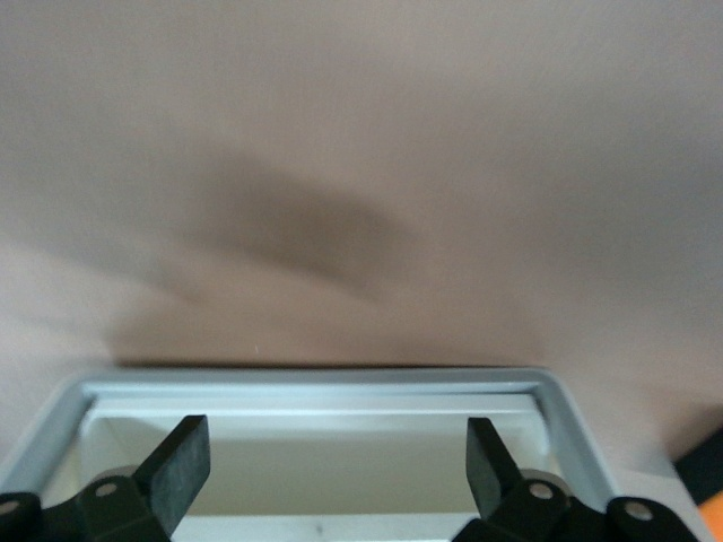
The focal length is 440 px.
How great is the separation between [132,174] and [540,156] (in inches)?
6.88

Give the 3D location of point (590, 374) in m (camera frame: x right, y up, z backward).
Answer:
(0.135, -0.059, -0.261)

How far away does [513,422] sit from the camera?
24.7 centimetres

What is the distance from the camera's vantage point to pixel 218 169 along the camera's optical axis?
188 mm

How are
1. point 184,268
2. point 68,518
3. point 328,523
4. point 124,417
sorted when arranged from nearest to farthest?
point 68,518 → point 328,523 → point 184,268 → point 124,417

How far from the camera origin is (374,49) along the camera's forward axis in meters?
0.16

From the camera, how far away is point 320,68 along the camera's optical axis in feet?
0.54

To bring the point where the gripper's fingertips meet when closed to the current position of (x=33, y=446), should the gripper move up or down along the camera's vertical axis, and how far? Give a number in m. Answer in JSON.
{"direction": "down", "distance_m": 0.022}

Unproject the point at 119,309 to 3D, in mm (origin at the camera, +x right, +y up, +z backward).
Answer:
(-133, -19, -236)

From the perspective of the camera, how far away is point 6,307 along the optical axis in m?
0.24

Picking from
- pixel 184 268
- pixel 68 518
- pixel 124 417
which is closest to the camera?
pixel 68 518

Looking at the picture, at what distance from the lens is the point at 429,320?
0.777 ft

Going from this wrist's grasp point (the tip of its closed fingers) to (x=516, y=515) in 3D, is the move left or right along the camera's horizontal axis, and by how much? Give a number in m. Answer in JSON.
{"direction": "right", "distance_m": 0.043}

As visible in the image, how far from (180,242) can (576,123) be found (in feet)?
0.60

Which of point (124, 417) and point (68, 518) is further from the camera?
point (124, 417)

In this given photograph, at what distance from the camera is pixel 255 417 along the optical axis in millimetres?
242

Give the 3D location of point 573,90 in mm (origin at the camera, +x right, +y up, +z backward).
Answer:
(80, 71, -166)

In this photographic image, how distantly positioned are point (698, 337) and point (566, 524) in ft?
0.67

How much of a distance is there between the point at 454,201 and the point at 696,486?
0.29m

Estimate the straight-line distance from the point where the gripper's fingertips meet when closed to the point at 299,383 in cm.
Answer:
8.5

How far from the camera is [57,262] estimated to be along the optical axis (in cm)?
21.7

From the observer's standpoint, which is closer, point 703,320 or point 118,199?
point 118,199

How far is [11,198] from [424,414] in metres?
0.23

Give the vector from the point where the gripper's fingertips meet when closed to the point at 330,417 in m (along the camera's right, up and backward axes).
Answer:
(-0.009, -0.016, -0.079)

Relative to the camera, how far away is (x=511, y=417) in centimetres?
24.5

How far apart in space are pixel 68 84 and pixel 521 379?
257 millimetres
